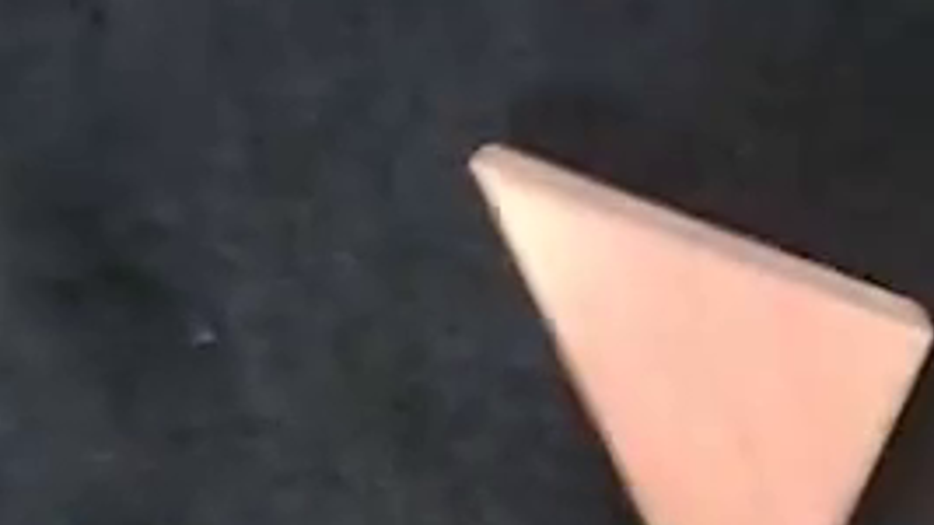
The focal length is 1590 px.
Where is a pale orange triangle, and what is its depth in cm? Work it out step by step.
Pixel: (718, 393)
Opposite edges: (604, 440), (895, 294)
Size in the image = sqrt((895 - 604)^2 + (440 - 294)^2) = 326 px
Actual size: about 2.5 cm
Distance from the camera = focal length * actual size / size in the image = 1590 * 2.5 / 326 = 12.2 cm
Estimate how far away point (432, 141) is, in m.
0.117
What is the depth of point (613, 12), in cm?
11.4
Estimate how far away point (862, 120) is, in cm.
11.6
